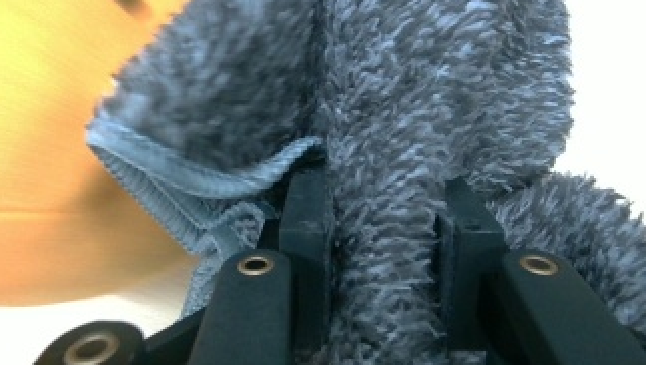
What's the camera depth reading for pixel [227, 133] in centimetres? Roughly is fine. -> about 9 cm
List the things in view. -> Grey fuzzy cloth, black gripper fingers, orange object
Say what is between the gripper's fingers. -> A grey fuzzy cloth
distance from camera to the grey cloth at [412, 97] in centimetres? Roughly is fine. -> about 8 cm
Does the gap between the lens and pixel [362, 23] exceed 6 cm? -> yes
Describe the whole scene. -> A fuzzy grey cloth is bunched up between the two black fingers of a gripper, seen close up. An orange object with a smooth look is on the left, and the background is bright white.
